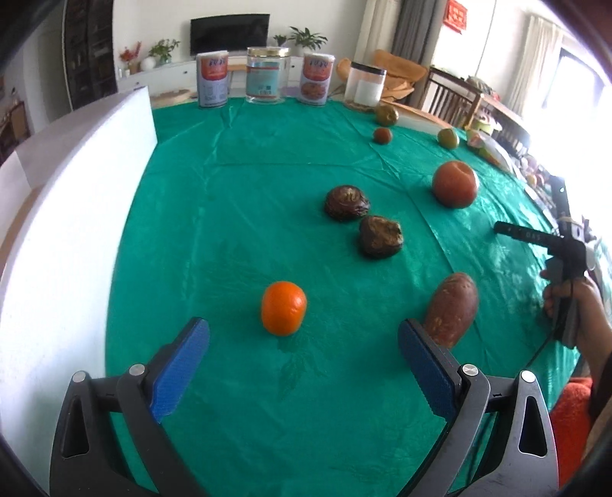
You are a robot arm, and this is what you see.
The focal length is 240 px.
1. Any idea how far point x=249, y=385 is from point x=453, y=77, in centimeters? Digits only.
253
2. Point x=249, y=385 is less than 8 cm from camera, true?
No
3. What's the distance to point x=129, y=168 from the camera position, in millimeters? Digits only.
195
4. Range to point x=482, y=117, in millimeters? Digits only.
1306
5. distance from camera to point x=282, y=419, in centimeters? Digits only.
12
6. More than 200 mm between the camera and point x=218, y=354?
No
